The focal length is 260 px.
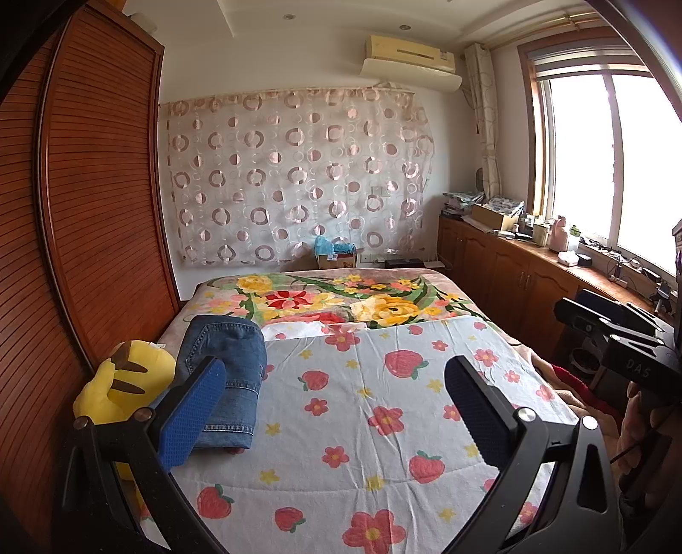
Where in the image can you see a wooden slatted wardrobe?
(85, 213)

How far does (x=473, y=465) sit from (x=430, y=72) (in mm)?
2364

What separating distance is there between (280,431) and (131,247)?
3.156 feet

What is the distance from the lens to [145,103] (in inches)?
28.83

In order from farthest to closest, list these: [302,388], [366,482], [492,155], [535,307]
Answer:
[492,155], [535,307], [302,388], [366,482]

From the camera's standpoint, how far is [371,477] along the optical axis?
26.2 centimetres

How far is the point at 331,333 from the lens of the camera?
942 mm

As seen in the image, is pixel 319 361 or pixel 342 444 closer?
pixel 342 444

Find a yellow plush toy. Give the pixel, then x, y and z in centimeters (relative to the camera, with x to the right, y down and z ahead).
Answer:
(124,388), at (-50.0, 24.1, 44.0)

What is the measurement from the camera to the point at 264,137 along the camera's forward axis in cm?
176.4

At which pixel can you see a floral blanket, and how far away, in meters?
[341, 298], 1.298 meters

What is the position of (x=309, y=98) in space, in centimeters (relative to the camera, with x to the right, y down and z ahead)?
(-20.3, -147.8, 168.0)

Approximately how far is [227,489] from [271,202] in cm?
201.8

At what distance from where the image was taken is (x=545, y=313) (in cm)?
114.1

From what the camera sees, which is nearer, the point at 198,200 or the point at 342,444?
the point at 342,444

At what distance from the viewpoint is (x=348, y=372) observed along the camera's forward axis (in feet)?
1.46

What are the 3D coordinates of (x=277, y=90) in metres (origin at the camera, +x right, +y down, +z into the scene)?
(-0.450, -1.541, 1.612)

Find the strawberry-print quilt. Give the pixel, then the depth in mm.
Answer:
(362, 426), 338 mm

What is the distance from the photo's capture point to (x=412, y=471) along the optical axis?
26.5 centimetres

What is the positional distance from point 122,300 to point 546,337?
2.05 metres

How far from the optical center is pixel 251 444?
305mm
